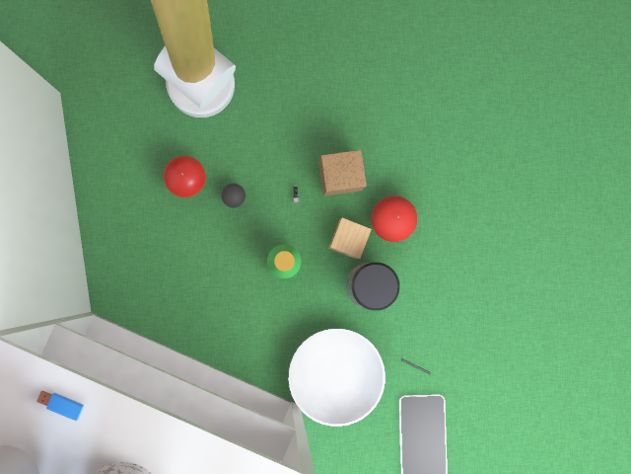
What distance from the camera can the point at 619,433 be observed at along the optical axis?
1.413 m

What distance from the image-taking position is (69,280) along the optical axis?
1.259m

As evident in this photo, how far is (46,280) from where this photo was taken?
3.713ft

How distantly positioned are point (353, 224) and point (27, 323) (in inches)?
21.46

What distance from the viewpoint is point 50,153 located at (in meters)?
1.260

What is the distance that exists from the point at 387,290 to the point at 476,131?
1.078 feet

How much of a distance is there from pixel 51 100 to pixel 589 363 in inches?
38.05

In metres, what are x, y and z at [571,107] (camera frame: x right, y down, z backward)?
(0.428, -0.217, -1.434)

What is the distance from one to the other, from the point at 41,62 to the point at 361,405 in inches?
30.12

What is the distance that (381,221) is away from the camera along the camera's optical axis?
1348 mm

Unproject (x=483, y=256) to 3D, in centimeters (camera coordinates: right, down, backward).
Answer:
(27.8, 3.2, -141.5)

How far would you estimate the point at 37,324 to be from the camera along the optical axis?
1.057 m

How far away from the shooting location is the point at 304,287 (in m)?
1.397

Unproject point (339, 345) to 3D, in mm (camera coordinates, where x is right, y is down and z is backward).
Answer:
(39, 176, -1385)

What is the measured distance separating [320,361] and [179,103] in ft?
1.566

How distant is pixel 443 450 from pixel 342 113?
577 millimetres

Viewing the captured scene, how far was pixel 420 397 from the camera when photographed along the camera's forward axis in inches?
54.76

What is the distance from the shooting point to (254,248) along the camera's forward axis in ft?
4.580
